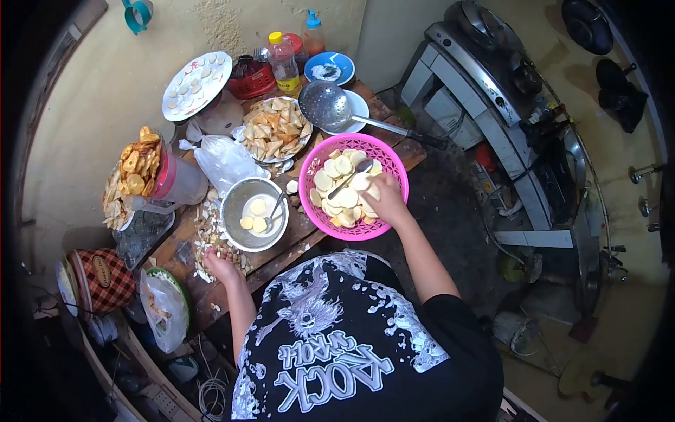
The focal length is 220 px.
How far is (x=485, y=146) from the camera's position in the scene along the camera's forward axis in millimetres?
1242

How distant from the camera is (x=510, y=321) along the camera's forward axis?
1296 mm

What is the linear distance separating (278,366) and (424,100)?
183.2 cm

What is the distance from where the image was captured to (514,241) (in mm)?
1267

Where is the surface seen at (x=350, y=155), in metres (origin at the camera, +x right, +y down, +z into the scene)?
(0.011, -0.154, 0.571)

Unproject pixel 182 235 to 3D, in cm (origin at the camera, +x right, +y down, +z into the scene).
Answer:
(-53.6, 7.7, 55.6)

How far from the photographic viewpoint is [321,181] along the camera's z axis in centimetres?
56.7

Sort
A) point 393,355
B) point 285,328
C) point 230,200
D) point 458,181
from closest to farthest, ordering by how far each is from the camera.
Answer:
point 393,355 < point 285,328 < point 230,200 < point 458,181

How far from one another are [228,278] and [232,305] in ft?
0.193

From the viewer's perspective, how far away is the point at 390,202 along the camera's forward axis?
0.462m

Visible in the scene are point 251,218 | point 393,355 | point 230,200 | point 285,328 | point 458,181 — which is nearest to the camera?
point 393,355

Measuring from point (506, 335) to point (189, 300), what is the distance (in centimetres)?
206.1

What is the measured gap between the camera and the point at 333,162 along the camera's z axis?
57.4 centimetres

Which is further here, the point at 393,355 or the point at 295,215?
the point at 295,215

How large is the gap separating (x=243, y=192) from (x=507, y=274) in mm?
1884

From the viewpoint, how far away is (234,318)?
37.3 cm

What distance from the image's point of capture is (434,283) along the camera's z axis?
370 mm

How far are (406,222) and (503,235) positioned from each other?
1483 millimetres

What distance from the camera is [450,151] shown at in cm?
148.4

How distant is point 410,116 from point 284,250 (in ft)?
3.479

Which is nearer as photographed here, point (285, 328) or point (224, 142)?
point (285, 328)

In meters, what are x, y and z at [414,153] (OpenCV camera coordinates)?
(0.208, -0.178, 0.621)

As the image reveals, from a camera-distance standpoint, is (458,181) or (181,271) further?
(458,181)
